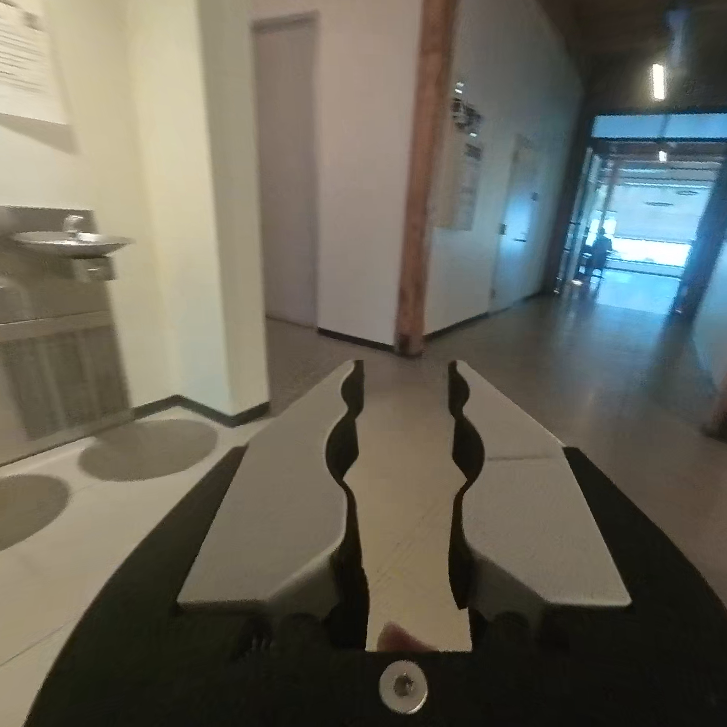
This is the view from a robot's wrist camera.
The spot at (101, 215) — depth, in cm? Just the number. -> 205.3
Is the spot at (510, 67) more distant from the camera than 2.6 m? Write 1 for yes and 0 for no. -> 1
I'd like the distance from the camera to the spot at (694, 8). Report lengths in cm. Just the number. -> 434.8
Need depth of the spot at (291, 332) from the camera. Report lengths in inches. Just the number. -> 161.7
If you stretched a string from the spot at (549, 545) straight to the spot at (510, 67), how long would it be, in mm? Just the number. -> 5143
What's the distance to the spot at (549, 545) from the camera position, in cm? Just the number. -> 6.6
